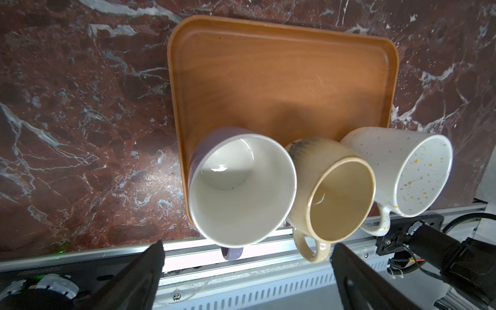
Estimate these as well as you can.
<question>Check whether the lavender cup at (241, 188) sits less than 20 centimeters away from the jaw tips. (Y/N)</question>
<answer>Y.</answer>
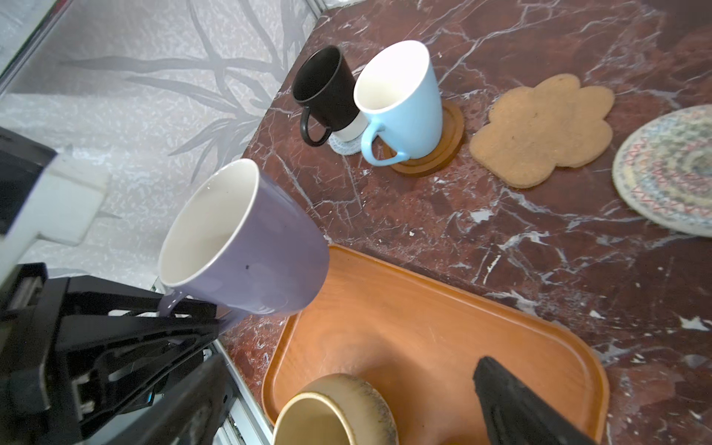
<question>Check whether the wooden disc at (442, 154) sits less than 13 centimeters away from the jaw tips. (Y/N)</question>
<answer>N.</answer>
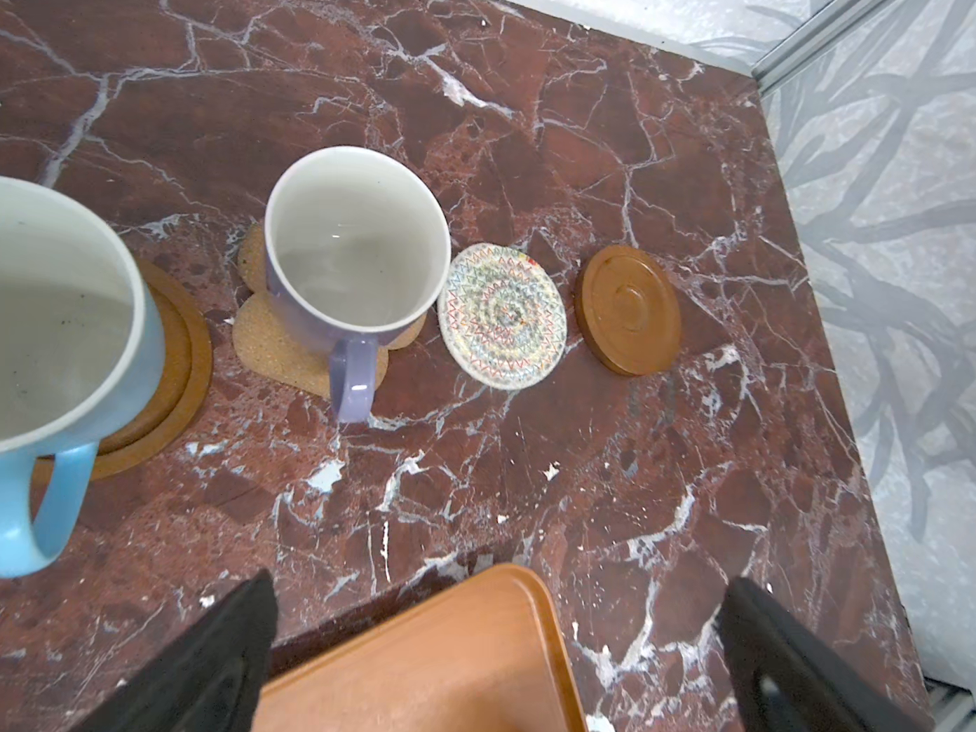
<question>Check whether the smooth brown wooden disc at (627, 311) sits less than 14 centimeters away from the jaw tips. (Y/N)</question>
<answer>N.</answer>
